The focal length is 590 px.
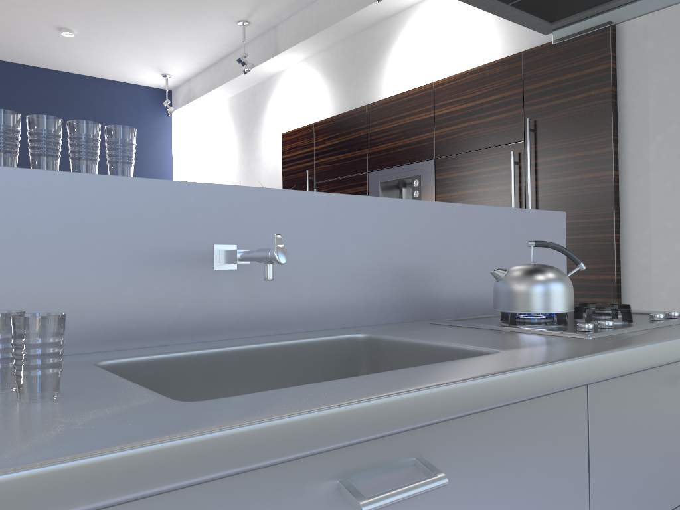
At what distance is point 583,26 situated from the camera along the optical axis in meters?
2.27

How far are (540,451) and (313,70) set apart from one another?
537 centimetres

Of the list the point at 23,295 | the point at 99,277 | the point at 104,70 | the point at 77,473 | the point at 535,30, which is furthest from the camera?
the point at 104,70

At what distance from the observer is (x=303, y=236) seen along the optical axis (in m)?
1.63

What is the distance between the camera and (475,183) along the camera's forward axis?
4.23 meters

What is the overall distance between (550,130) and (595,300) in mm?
1108

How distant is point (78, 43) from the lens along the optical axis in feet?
20.7

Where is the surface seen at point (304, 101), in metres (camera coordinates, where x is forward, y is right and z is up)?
(6.06, -0.37, 1.58)

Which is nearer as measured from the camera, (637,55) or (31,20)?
(637,55)

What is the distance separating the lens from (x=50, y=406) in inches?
31.0

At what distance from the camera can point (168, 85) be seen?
7.82 metres

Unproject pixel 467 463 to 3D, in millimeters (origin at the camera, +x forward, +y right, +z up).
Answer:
(965, 208, -342)

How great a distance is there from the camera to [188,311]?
142 cm

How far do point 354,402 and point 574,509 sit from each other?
0.64m

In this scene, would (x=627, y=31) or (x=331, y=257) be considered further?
(x=627, y=31)

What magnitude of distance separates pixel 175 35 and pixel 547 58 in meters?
3.99

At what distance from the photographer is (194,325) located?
143 cm

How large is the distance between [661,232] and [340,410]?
3.10 meters

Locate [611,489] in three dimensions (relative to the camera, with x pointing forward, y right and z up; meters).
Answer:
(1.25, 0.57, -0.50)

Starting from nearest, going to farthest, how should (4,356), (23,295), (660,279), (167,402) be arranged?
(167,402) → (4,356) → (23,295) → (660,279)

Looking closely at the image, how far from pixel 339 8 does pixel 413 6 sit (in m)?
0.68

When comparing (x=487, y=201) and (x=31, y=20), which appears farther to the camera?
(x=31, y=20)

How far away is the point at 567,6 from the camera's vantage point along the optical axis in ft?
7.16
